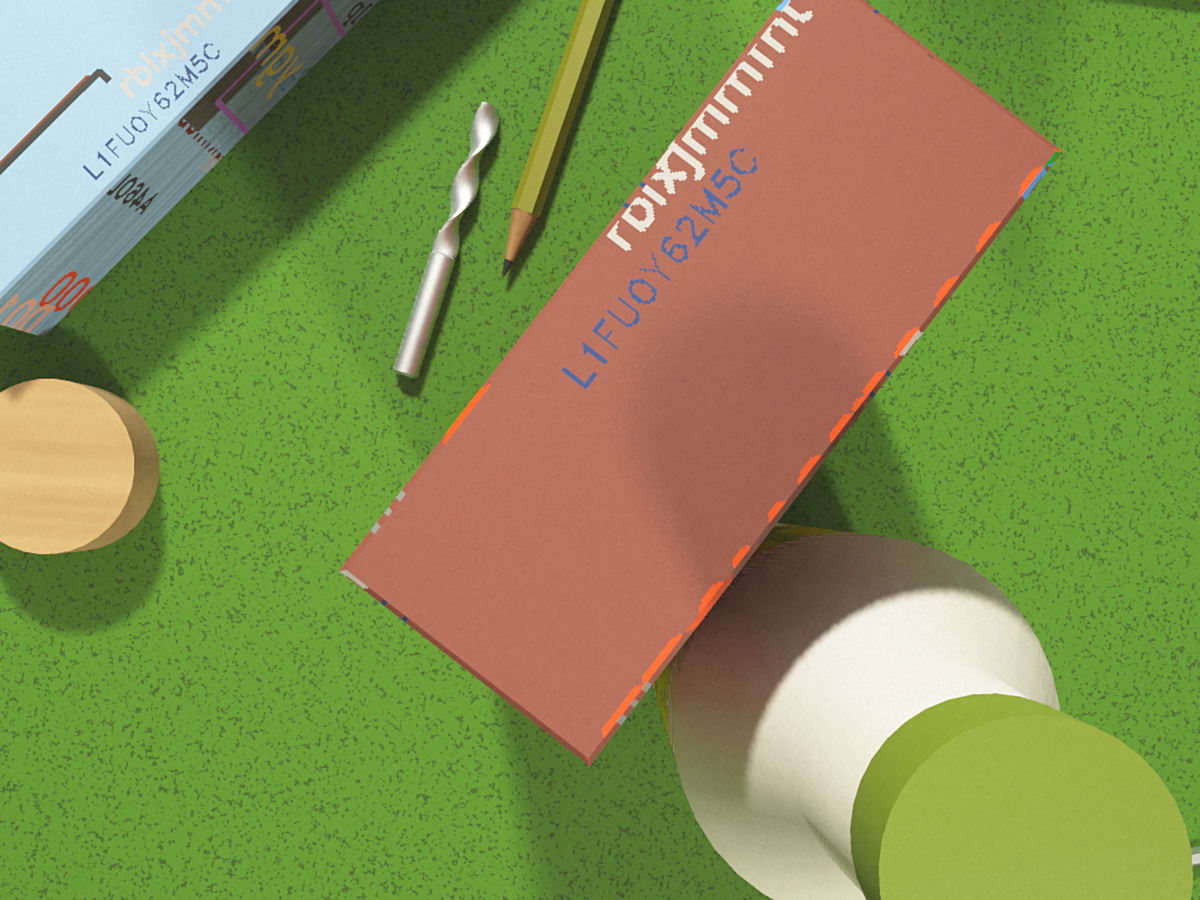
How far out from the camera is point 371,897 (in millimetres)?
378

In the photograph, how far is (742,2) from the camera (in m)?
0.385

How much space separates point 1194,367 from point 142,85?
25.6 cm

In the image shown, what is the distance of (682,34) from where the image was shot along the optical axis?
384 mm

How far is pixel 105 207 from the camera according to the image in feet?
1.145

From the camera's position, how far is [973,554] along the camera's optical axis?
38.0 centimetres

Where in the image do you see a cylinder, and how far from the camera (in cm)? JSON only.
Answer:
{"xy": [72, 467], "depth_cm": 36.0}

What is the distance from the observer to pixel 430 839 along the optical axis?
0.378 m

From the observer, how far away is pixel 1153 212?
15.08 inches

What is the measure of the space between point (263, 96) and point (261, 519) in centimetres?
10.2

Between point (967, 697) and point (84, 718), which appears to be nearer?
point (967, 697)

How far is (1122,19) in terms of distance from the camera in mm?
385

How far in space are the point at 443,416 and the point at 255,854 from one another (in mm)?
115

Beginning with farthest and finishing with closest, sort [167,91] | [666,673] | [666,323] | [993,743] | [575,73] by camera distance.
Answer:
1. [575,73]
2. [167,91]
3. [666,673]
4. [666,323]
5. [993,743]

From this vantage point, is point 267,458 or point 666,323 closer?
point 666,323

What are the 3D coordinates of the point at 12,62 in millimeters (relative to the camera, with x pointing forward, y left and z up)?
(343, 129, 85)

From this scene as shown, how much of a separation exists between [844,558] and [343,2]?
20.4 centimetres

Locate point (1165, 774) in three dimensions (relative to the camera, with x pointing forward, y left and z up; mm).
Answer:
(379, -137, -79)
